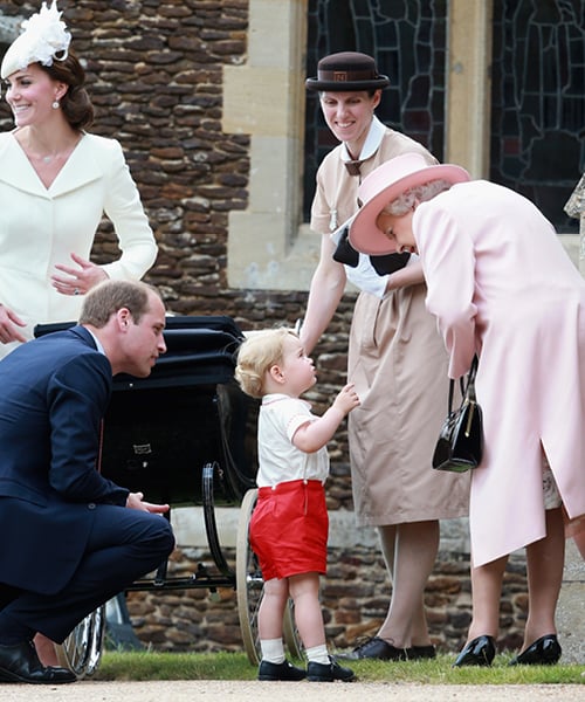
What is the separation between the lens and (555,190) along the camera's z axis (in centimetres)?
2093

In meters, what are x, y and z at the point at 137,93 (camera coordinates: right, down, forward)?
(-0.93, -1.55, 19.83)

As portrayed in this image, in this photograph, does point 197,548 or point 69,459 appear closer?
point 69,459

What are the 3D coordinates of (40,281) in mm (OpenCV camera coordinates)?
(-892, -246, 11663)

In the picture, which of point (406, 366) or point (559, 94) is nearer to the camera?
point (406, 366)

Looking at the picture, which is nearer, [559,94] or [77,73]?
[77,73]

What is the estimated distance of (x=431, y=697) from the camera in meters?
8.65

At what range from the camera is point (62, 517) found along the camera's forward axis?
10055 mm

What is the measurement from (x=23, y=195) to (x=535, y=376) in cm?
243

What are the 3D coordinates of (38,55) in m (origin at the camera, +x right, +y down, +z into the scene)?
(-0.90, -1.04, 11.63)

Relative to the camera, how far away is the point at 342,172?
12.3 meters

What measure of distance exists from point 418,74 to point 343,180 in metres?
8.68

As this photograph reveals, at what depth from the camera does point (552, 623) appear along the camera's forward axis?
10756mm

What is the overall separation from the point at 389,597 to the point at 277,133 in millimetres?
2886

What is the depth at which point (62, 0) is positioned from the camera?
784 inches

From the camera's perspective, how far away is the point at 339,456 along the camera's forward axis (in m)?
19.8

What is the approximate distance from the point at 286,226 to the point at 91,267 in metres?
8.57

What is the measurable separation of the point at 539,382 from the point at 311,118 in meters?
11.0

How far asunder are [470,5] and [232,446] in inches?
361

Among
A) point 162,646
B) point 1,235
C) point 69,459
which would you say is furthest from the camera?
point 162,646

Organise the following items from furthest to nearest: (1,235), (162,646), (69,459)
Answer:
(162,646)
(1,235)
(69,459)

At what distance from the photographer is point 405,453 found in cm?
1199

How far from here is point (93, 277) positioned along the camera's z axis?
1140cm
